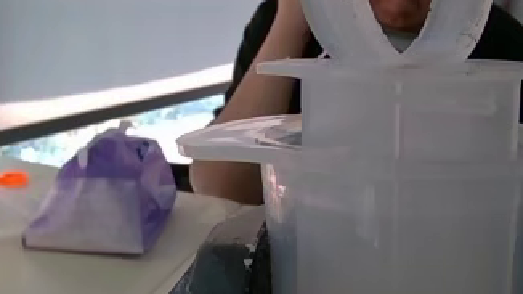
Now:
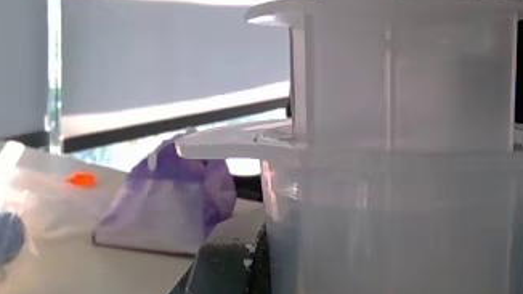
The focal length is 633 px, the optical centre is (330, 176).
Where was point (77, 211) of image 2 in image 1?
[5, 214]
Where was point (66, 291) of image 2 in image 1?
out of view
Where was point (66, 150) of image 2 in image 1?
out of view
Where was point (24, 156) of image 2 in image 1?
out of view
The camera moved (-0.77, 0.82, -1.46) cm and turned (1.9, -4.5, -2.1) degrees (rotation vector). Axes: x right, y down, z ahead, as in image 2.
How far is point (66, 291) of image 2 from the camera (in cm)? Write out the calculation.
Match in image 1: out of view, so can't triangulate
Depth by eye: about 45.9 cm
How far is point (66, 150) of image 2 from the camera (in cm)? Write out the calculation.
Match in image 1: out of view, so can't triangulate
Depth by eye: about 107.2 cm
